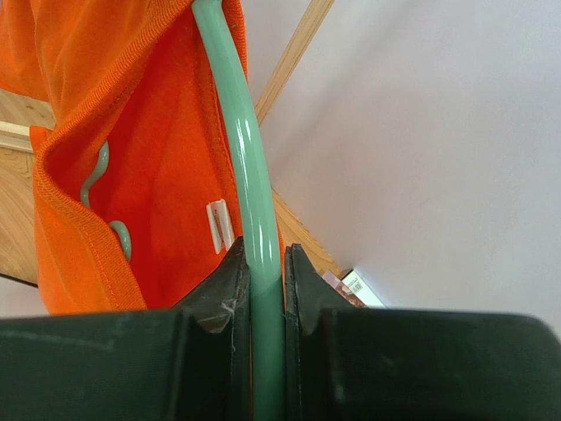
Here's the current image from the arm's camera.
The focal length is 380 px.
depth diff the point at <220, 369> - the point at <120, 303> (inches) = -3.4
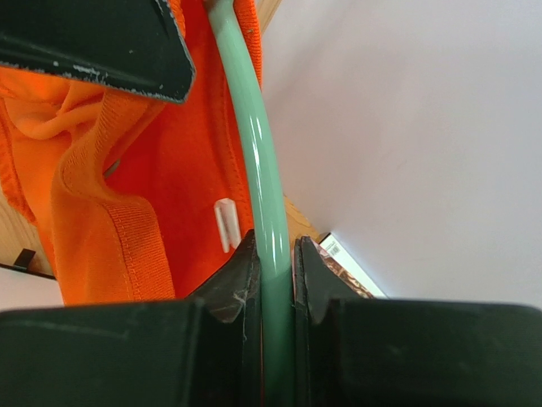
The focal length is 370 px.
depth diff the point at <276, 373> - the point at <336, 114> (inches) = -16.1
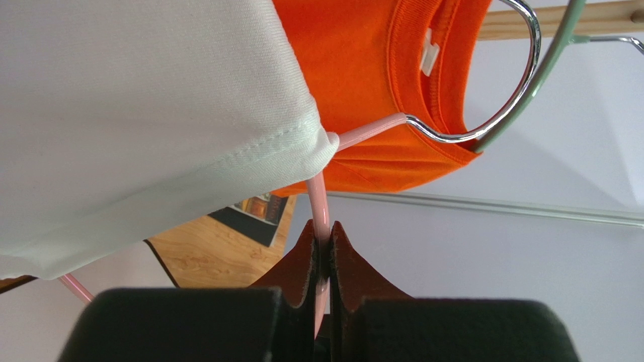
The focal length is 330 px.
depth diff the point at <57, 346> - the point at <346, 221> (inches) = -27.5
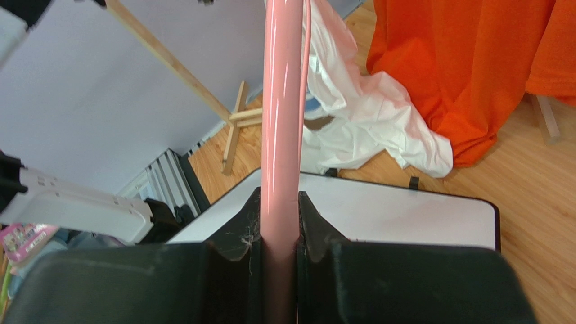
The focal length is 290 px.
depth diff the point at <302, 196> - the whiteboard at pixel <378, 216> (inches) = -11.4
